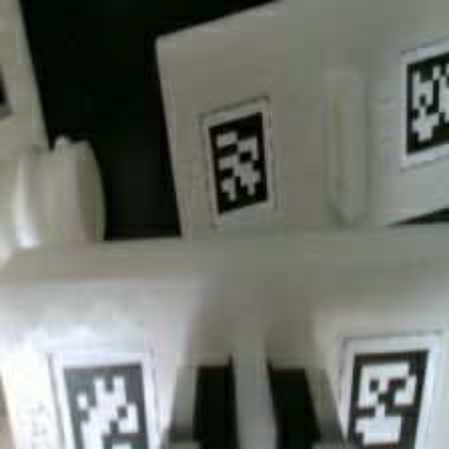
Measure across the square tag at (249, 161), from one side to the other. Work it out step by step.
True size ≈ 2.5 cm
Edge pixels: (208, 165), (273, 159)
Size in pixels = sqrt((273 - 208)^2 + (165 - 159)^2) = 65 px
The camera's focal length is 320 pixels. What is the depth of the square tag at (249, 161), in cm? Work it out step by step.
Depth = focal length * true size / size in pixels = 320 * 2.5 / 65 = 12.3 cm
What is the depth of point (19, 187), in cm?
9.3
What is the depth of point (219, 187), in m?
0.122
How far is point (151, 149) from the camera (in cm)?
13.0
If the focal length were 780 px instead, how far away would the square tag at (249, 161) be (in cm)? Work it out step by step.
Depth = focal length * true size / size in pixels = 780 * 2.5 / 65 = 30.0 cm
